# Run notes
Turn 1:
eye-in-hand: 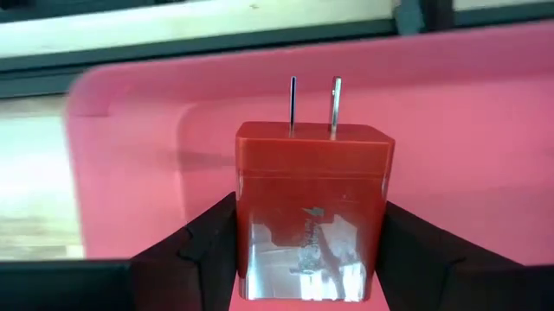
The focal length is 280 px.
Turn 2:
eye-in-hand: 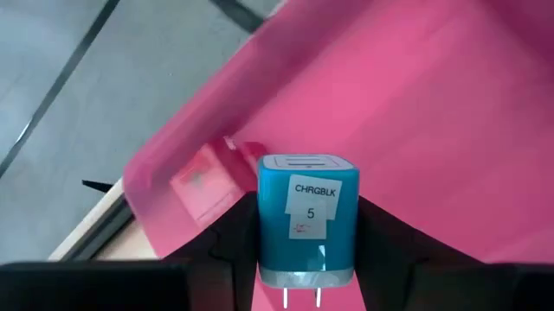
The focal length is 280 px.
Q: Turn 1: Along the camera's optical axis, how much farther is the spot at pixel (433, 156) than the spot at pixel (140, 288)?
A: 10.9 cm
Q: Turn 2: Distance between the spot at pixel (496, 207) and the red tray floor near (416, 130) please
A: 6.5 cm
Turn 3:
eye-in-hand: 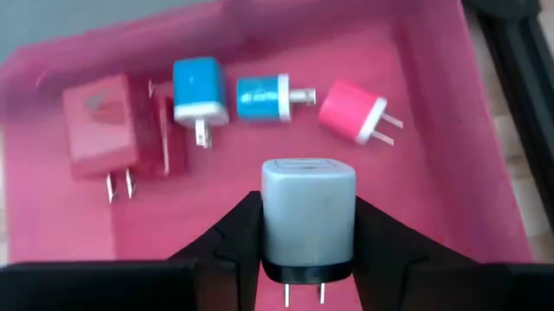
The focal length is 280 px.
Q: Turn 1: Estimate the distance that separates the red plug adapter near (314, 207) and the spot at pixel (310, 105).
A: 8.4 cm
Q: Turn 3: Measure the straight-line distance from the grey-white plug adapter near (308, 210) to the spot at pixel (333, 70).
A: 15.2 cm
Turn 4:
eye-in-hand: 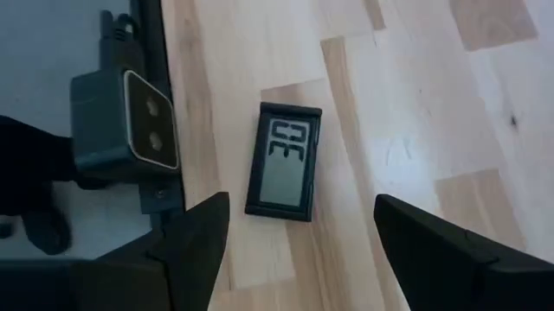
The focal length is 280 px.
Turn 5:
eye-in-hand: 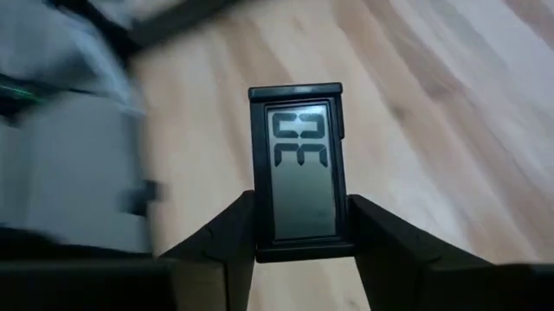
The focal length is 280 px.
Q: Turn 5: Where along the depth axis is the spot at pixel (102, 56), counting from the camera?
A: 41.9 cm
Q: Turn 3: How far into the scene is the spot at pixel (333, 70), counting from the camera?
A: 20.6 cm
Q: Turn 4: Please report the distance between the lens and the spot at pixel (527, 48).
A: 17.8 cm
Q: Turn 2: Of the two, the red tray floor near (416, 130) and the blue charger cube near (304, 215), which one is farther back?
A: The red tray floor
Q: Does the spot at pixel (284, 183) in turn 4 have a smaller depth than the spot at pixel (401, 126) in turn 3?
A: Yes
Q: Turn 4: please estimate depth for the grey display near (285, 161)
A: 15.9 cm
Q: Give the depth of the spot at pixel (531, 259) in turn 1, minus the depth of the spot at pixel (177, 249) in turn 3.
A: -5.6 cm
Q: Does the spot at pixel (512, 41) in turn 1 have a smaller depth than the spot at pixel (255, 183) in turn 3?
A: Yes
